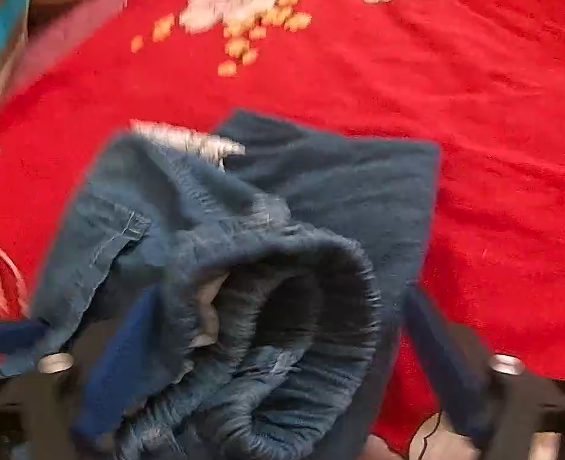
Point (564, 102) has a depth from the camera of 16.4 cm.
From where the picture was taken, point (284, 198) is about 15.5 cm away.
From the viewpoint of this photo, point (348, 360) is 11.5 cm away.
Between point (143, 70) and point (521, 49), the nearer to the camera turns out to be point (521, 49).
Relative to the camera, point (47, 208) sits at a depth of 24.7 cm.
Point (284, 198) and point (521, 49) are 20.5 cm apart.
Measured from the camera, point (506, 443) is 5.0 cm away.
